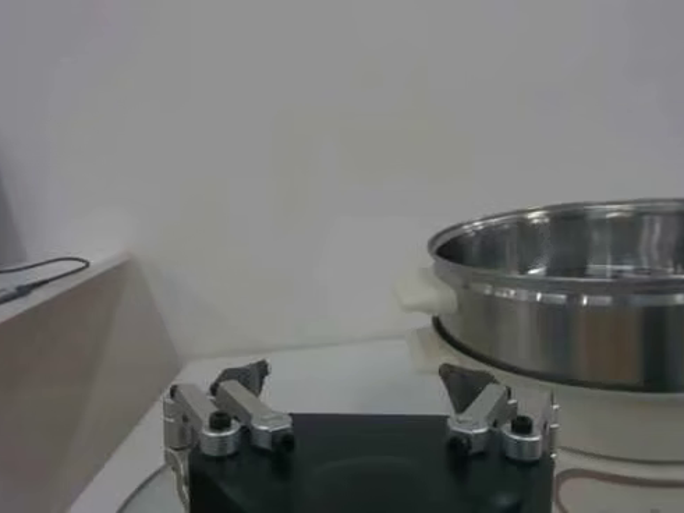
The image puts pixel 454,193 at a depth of 705 millimeters.
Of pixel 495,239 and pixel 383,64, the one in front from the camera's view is pixel 495,239.
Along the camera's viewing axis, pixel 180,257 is 759 millimeters out.
